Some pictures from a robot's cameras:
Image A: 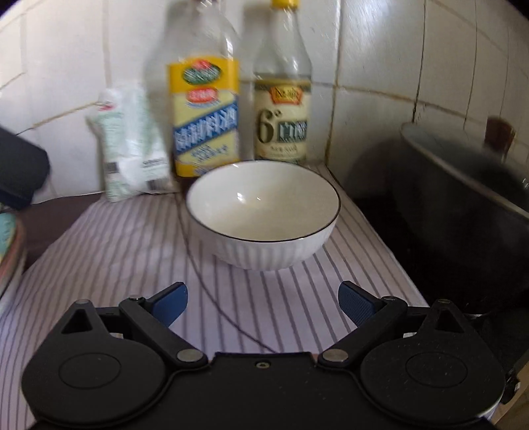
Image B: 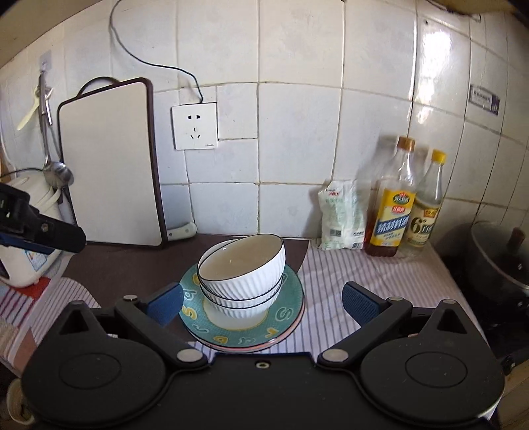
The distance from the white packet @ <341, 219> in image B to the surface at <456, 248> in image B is 41 cm.
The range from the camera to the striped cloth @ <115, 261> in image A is 21 cm.
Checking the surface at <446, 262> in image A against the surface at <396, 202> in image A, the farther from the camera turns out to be the surface at <396, 202> in image A.
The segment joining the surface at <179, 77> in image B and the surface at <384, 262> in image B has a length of 56 cm.
